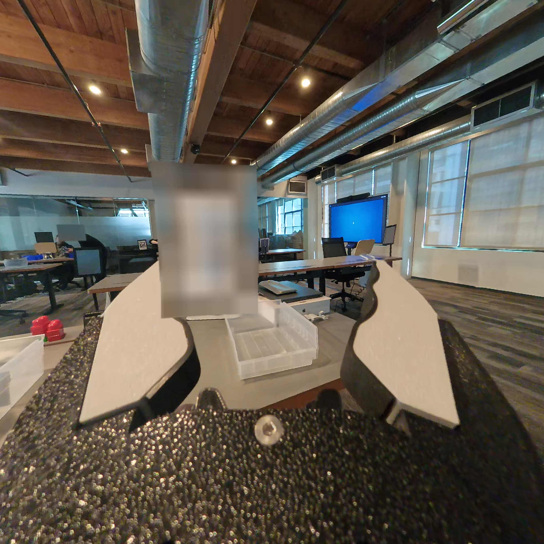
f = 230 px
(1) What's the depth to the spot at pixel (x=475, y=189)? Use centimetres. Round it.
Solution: Roughly 428 cm.
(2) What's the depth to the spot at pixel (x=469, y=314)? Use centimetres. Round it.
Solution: Roughly 309 cm.
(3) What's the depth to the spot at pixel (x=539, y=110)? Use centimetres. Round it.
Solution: Roughly 298 cm.
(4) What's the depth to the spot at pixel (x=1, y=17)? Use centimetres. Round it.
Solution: Roughly 231 cm.
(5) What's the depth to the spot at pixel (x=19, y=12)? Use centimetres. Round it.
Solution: Roughly 232 cm.
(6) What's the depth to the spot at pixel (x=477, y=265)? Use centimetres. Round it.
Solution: Roughly 429 cm.
